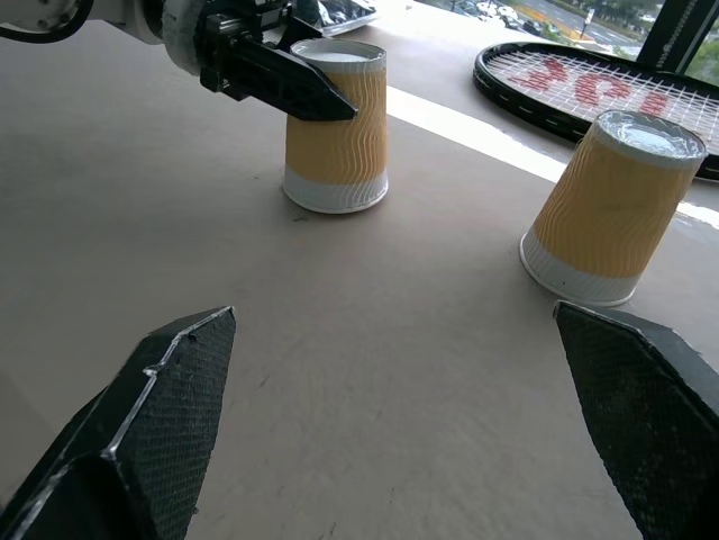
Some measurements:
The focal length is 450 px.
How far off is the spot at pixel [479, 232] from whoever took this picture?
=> The spot at pixel [479, 232] sits about 28.2 centimetres away.
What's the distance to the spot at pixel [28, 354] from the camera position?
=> Somewhere near 18.6 centimetres.
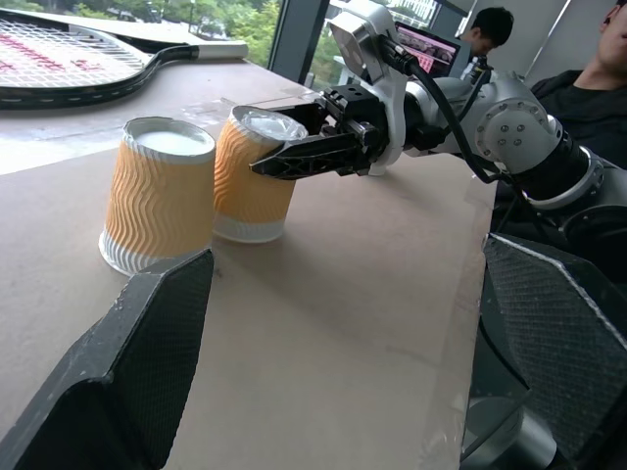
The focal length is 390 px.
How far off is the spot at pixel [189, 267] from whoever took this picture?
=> The spot at pixel [189, 267] sits about 8.3 centimetres away.
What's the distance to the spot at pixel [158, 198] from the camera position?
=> Somewhere near 21.8 centimetres.
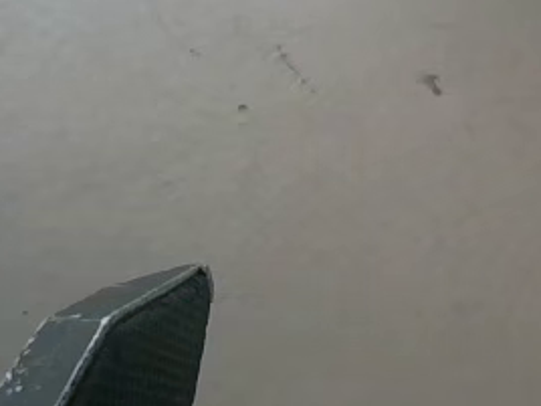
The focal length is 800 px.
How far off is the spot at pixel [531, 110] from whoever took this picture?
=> The spot at pixel [531, 110] sits about 20.5 centimetres away.
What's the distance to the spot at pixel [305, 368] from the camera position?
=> Somewhere near 13.5 centimetres.
